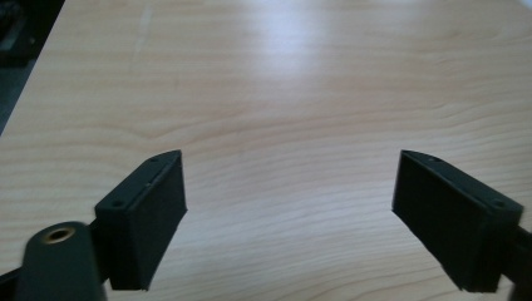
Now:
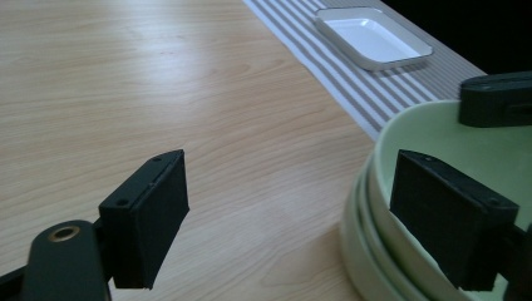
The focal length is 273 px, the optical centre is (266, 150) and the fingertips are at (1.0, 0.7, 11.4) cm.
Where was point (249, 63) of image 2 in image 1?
[498, 27]
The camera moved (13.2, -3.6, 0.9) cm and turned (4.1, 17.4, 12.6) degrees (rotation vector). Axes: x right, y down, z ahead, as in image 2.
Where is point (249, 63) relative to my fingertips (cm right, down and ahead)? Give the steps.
Same point in image 1: (498, 27)
Lens distortion: small
Without the rotation = (498, 27) rotated by (-4.1, -17.4, -12.6) degrees = (355, 37)
Shift in x = 355 − 249 = 106 px
Pixels from centre = 355 − 266 = 89 px
Depth = (focal length × move right − pixels from centre × move ahead) / shift = (273 × 13.2 − 89 × 0.9) / 106 = (3603.6 − 80.1) / 106 = 3523.5 / 106 = 33.2 cm
Right of the camera = (x − centre x) × depth / focal length = (249 − 266) × 33.2 / 273 = -2.1 cm
Down from the camera = (y − centre y) × depth / focal length = (63 − 150) × 33.2 / 273 = -10.6 cm
Offset = (right, down, depth) − fingertips = (-2.1, -10.6, 33.2) − (1.0, 0.7, 11.4) = (-3.1, -11.3, 21.8) cm
Between the fingers? no
